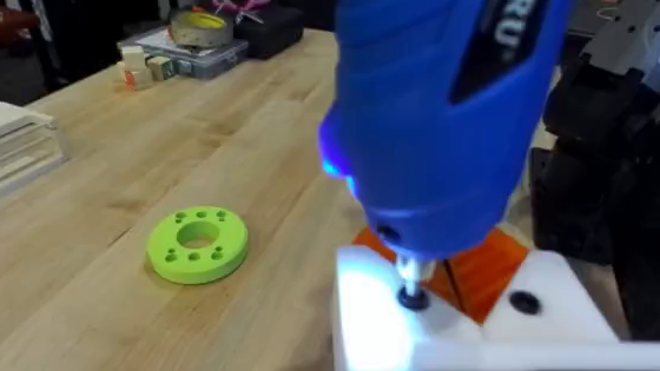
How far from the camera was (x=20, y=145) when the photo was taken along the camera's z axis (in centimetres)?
46.3

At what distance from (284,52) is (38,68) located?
9.222 feet

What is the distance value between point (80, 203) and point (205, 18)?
0.482 meters

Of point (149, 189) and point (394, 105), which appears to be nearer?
point (394, 105)

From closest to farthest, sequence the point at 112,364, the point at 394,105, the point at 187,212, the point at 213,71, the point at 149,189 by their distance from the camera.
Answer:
the point at 394,105
the point at 112,364
the point at 187,212
the point at 149,189
the point at 213,71

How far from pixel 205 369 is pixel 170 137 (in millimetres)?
348

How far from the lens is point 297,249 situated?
40.5 centimetres

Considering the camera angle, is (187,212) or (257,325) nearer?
(257,325)

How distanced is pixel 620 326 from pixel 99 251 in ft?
1.478

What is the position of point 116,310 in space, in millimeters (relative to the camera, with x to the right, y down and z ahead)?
(-171, 100, 337)

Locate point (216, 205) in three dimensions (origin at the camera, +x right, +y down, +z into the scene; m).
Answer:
(-0.121, 0.021, 0.451)

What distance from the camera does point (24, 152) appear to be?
1.534 feet

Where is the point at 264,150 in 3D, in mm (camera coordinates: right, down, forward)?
(-84, -45, 549)

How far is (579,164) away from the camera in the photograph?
1.457 ft

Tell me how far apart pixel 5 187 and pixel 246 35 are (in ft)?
1.579

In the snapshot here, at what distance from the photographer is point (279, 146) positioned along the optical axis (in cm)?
55.7

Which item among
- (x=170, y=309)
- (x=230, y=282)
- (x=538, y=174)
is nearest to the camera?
(x=170, y=309)

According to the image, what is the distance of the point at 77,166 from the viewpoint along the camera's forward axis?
0.497 meters

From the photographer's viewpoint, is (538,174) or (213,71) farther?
(213,71)

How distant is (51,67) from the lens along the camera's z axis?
2.505 meters

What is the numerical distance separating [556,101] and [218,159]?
37.6cm

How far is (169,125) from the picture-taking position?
1.931 ft

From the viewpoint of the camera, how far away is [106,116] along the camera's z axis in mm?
602
